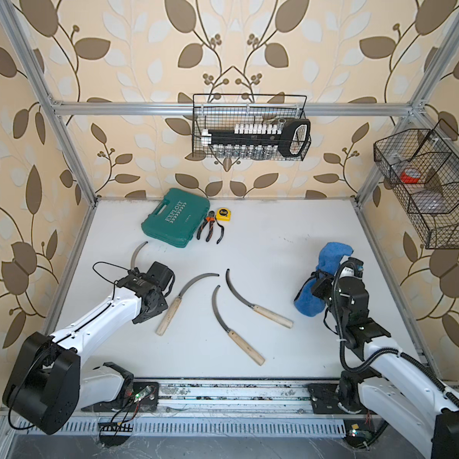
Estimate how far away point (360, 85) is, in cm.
88.8
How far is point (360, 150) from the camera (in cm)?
107.1
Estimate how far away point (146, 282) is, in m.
0.633
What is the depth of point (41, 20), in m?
0.769
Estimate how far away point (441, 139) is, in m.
0.796
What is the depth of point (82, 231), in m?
1.186
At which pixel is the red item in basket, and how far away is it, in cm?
(405, 178), 82.5 cm
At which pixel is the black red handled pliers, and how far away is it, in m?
(210, 219), 1.144 m
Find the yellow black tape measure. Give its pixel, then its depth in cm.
(223, 214), 115.5 cm
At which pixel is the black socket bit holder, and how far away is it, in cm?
(290, 137), 85.0 cm
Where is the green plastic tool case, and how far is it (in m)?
(178, 218), 1.093 m
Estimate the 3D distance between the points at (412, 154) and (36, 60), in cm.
119.0
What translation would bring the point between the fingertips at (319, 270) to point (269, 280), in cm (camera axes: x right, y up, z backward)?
-13.1, -5.0, -10.1
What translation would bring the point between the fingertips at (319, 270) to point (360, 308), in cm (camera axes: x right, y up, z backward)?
0.4, -5.1, 22.3
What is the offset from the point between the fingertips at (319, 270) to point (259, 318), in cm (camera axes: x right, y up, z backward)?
-18.0, -15.5, -3.1
